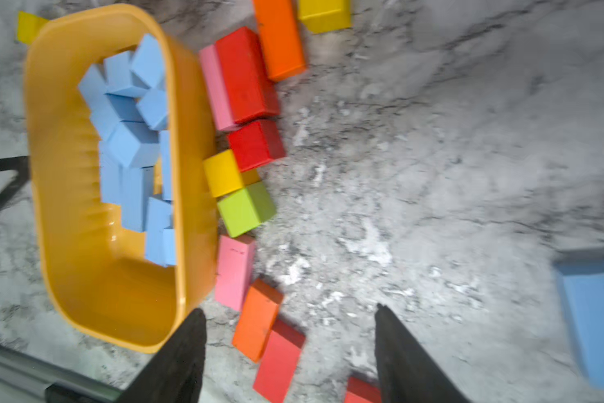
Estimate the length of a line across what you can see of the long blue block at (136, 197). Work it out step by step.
Real span ≈ 6.2 cm
Edges: (135, 231), (137, 168)
Span in the image = √((137 - 135)² + (231 - 168)²) = 63 px
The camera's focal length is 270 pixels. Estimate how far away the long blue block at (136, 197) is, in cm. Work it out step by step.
Distance = focal length · real span / span in the image = 270 · 6.2 / 63 = 26.6 cm
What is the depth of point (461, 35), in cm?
17.5
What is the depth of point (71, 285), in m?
0.271
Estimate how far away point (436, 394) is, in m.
0.062
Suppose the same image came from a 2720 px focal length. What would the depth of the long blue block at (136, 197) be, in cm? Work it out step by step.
Distance = focal length · real span / span in the image = 2720 · 6.2 / 63 = 267.7 cm
